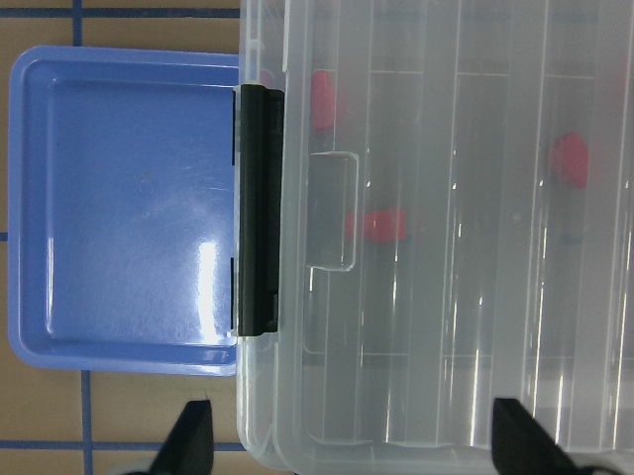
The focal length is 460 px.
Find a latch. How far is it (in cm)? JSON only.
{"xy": [256, 208], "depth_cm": 32.0}
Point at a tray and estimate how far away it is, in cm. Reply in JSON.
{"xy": [120, 208], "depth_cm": 49.2}
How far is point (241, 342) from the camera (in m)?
0.330
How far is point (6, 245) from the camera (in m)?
0.498
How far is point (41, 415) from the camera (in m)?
0.510
